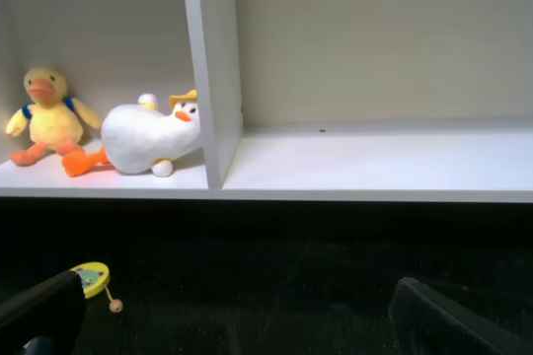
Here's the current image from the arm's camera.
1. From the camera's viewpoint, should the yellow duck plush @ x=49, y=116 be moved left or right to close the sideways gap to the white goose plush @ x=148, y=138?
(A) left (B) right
(B) right
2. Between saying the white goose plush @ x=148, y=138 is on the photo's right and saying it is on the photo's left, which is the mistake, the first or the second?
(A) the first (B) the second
(A) the first
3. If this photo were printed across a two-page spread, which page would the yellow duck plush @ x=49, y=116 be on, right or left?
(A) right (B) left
(B) left
